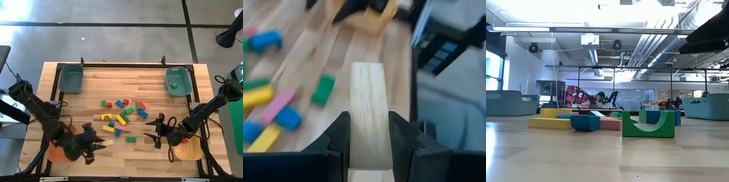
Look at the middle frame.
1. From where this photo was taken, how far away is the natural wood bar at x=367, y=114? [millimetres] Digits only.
104
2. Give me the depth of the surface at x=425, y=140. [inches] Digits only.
2.8
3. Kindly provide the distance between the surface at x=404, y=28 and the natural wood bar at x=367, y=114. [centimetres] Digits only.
54.0
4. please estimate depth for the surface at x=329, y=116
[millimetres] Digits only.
328
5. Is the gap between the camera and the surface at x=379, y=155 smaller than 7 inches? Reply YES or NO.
YES
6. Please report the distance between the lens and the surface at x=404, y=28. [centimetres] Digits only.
57.3
